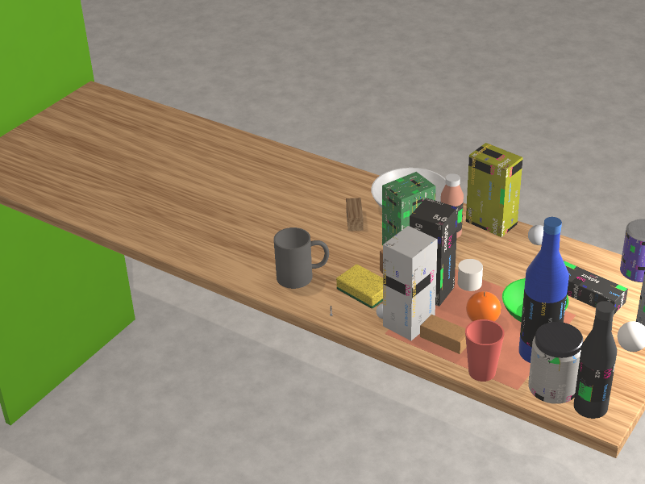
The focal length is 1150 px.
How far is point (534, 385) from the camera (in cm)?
205.3
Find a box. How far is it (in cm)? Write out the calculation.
Position in the image: (409, 281)
Opposite edges: (407, 338), (410, 227)
Size in the image = sqrt((410 - 407)^2 + (338 - 227)^2) = 111 px
Actual size: about 21.8 cm
Distance from the camera = focal length * actual size / size in the image = 1150 * 21.8 / 111 = 225.9 cm
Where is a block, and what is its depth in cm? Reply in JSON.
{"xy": [354, 214], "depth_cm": 248.3}
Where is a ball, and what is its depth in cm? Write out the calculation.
Position in the image: (631, 336)
Opposite edges: (631, 321), (631, 351)
Size in the image = 351 - 321 = 30 px
Actual size: about 5.5 cm
Distance from the camera = focal length * actual size / size in the image = 1150 * 5.5 / 30 = 210.8 cm
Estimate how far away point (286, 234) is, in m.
2.344
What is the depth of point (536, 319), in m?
2.075
